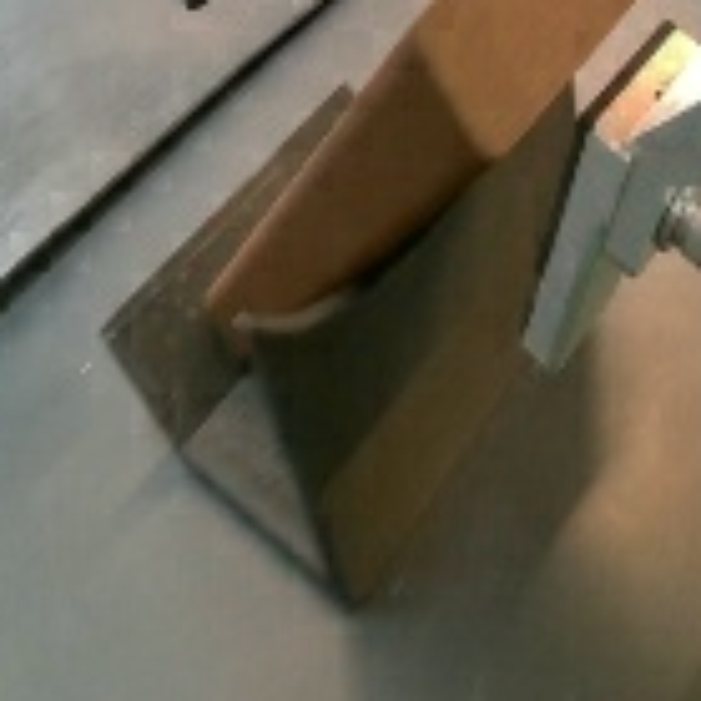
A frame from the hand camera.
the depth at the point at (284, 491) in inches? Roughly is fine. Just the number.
9

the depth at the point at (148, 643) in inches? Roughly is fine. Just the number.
9

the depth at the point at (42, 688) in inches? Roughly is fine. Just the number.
9

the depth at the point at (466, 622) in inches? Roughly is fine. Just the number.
8

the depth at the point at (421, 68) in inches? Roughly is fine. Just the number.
5

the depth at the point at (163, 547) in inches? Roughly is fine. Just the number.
10

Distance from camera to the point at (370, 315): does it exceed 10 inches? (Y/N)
N.

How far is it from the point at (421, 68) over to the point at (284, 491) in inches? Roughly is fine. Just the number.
5

